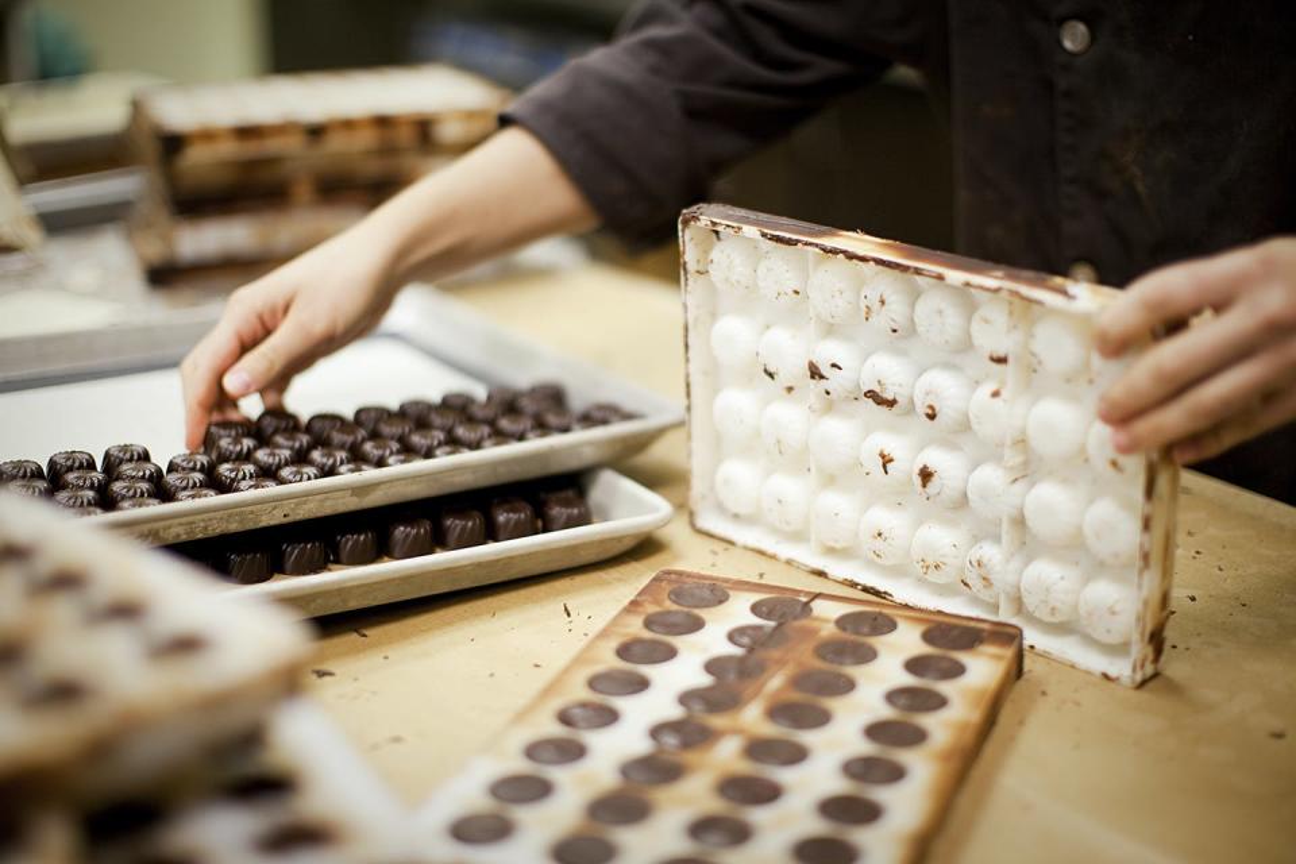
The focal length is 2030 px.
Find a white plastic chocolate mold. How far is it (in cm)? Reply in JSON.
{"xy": [924, 432], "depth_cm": 102.9}
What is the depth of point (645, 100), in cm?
130.2
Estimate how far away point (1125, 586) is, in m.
0.96
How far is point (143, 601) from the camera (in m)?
0.80
